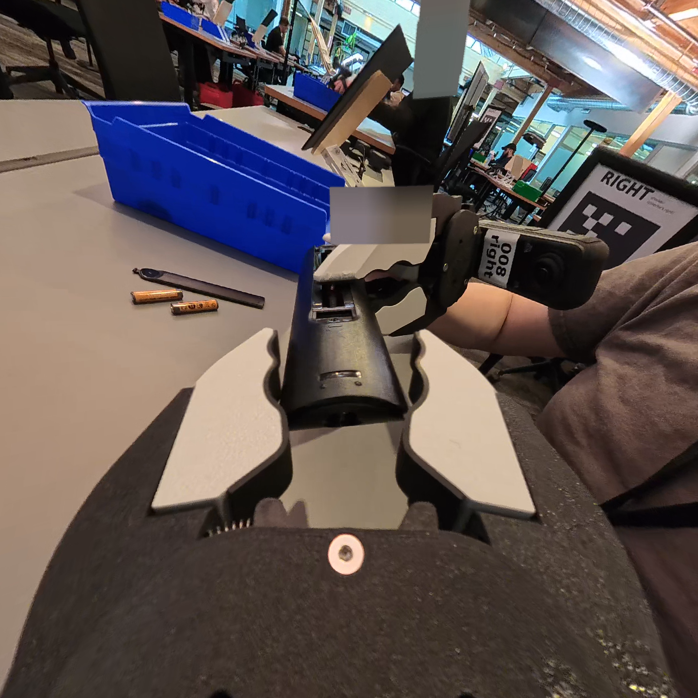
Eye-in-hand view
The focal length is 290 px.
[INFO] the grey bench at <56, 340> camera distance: 22.5 centimetres
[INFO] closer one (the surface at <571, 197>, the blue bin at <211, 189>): the blue bin at <211, 189>
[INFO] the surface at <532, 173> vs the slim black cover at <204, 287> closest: the slim black cover at <204, 287>
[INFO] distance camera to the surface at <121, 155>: 34.2 centimetres
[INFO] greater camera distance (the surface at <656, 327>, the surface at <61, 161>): the surface at <61, 161>
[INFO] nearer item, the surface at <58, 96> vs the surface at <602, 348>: the surface at <602, 348>
